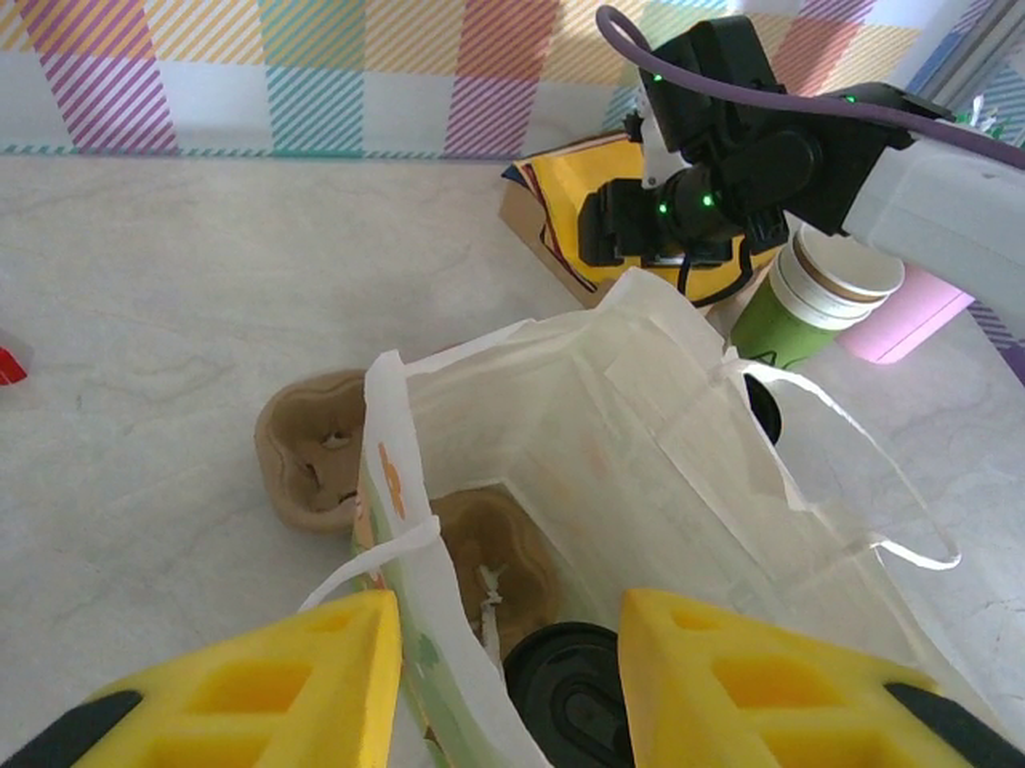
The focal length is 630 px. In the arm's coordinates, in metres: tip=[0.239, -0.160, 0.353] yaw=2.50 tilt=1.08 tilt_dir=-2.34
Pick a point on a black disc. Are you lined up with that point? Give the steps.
Black disc: at (561, 690)
Spot straight below the gripper: below the picture
Offset right in the picture ≈ 0.074 m
Offset up in the picture ≈ 0.025 m
Picture right, in the arm's axes = (cos(yaw), sin(yaw)) = (cos(2.50), sin(2.50)) = (-0.801, 0.598)
Picture up, in the arm's axes = (-sin(yaw), cos(yaw)) = (-0.598, -0.801)
Move = offset right · picture right + offset up · picture up = 0.074 · (-0.801, 0.598) + 0.025 · (-0.598, -0.801) = (-0.074, 0.024) m
New position = tip + move = (0.239, -0.160) + (-0.074, 0.024) = (0.165, -0.136) m
Length of the move = √((-0.074)² + 0.024²) = 0.078 m
Lined up (within 0.02 m)? 0.078 ≥ 0.02, so no
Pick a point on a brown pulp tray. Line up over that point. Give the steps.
Brown pulp tray: at (482, 560)
Spot straight below the gripper: below the picture
Offset right in the picture ≈ 0.060 m
Offset up in the picture ≈ 0.123 m
Picture right, in the arm's axes = (cos(yaw), sin(yaw)) = (cos(2.50), sin(2.50)) = (-0.801, 0.598)
Picture up, in the arm's axes = (-sin(yaw), cos(yaw)) = (-0.598, -0.801)
Move = offset right · picture right + offset up · picture up = 0.060 · (-0.801, 0.598) + 0.123 · (-0.598, -0.801) = (-0.122, -0.063) m
New position = tip + move = (0.239, -0.160) + (-0.122, -0.063) = (0.117, -0.223) m
Length of the move = √((-0.122)² + (-0.063)²) = 0.137 m
Lined up to begin with (within 0.02 m)? 0.137 ≥ 0.02, so no
